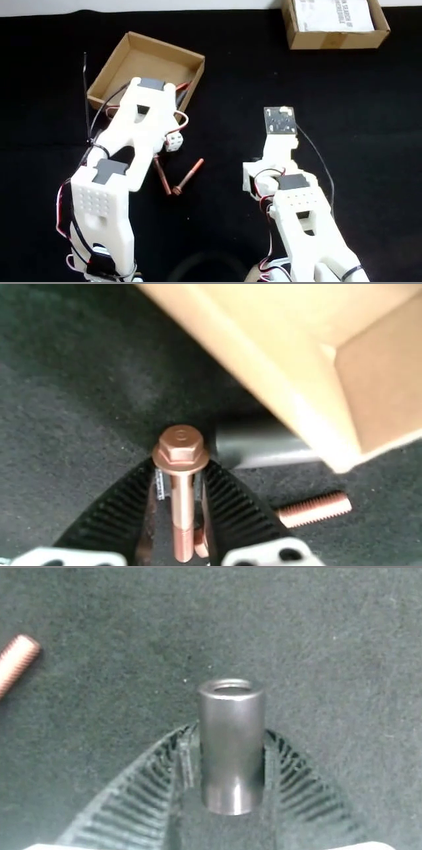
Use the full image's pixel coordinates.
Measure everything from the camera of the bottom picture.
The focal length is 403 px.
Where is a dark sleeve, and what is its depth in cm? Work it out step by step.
Position in the image: (232, 706)
Edges: (231, 678), (231, 814)
Size in the image = 814 - 678 = 136 px
Real size: about 3.8 cm
Depth = focal length * real size / size in the image = 403 * 3.8 / 136 = 11.3 cm
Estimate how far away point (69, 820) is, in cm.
16.5
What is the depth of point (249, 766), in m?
0.113
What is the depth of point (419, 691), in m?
0.153
